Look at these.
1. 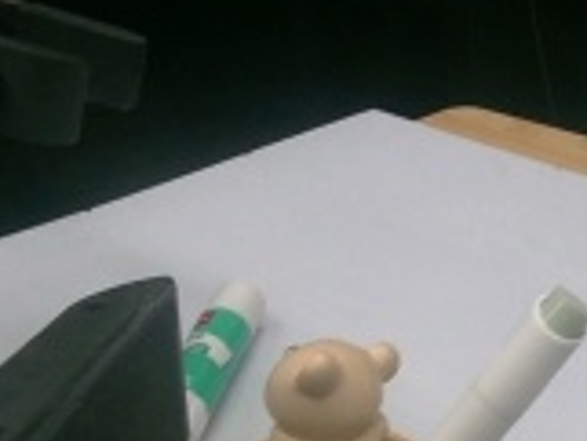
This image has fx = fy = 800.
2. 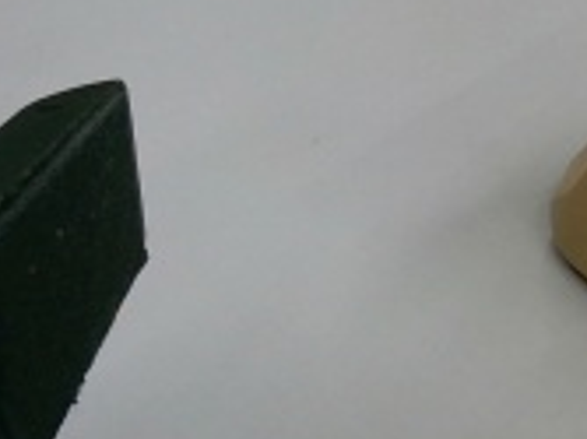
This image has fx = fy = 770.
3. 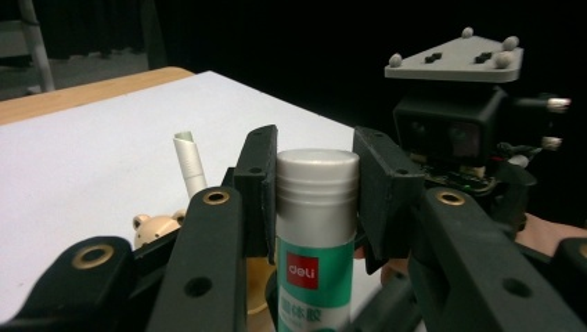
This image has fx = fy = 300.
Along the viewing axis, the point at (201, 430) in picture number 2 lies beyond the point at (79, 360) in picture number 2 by 0.125 meters.
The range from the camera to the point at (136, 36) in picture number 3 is 2.285 meters.
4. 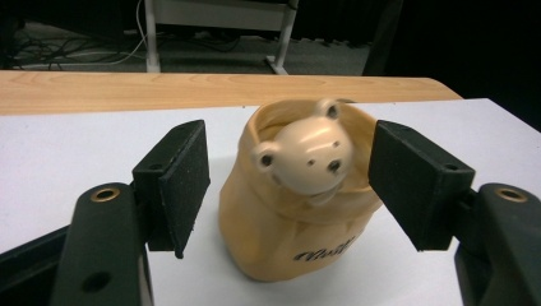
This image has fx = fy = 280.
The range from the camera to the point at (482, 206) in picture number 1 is 0.480 meters.
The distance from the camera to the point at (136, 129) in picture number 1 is 1.266 meters.
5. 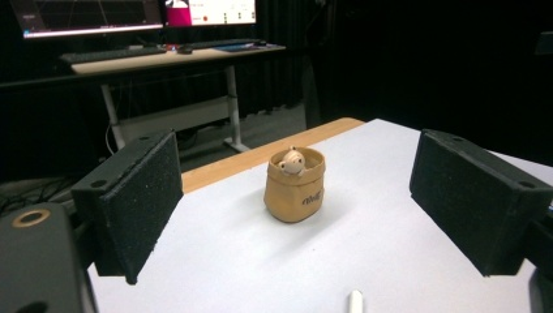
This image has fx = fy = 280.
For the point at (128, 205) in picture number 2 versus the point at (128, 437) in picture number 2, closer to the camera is the point at (128, 205) in picture number 2.
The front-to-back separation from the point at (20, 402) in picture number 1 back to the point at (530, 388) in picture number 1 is 0.073 meters.
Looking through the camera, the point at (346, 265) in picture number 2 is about 0.255 meters away.
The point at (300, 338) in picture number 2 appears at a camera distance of 0.236 meters.
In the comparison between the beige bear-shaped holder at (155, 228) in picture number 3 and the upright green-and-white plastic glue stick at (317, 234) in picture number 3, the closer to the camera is the upright green-and-white plastic glue stick.
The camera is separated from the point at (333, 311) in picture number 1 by 0.394 meters.
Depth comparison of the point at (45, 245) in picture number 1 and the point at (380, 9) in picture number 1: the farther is the point at (380, 9) in picture number 1.
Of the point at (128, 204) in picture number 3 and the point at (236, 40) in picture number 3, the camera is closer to the point at (128, 204) in picture number 3.
